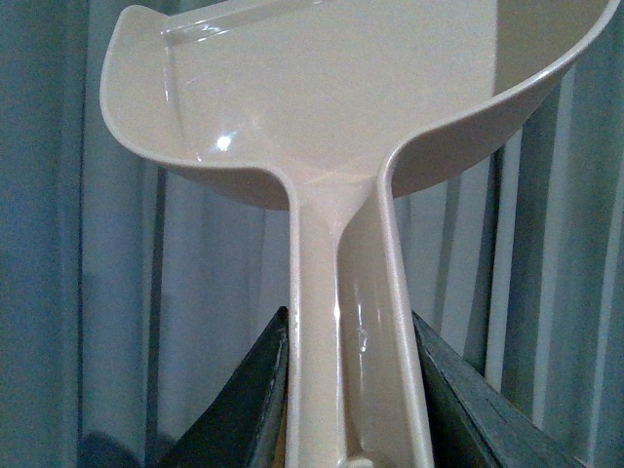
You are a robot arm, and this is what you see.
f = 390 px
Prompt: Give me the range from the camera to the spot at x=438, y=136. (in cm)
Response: 10.1 centimeters

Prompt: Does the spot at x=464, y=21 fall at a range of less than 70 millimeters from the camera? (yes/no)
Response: No

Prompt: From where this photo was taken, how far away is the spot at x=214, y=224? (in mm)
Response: 690 millimeters

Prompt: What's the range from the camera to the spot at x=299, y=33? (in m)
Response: 0.212 meters

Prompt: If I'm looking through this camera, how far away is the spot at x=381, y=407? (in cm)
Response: 7.9 centimeters

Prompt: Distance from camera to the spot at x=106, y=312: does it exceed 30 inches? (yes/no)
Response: No

